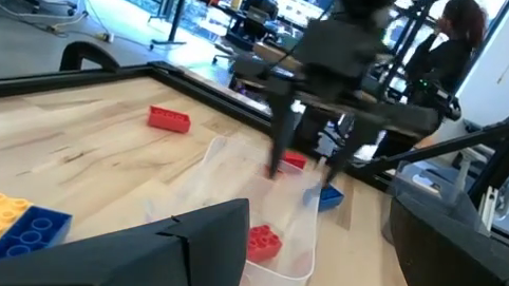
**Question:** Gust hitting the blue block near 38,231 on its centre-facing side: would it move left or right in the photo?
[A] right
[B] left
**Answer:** [B] left

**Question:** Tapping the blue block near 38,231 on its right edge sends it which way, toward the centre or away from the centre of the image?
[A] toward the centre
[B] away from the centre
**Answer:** [B] away from the centre

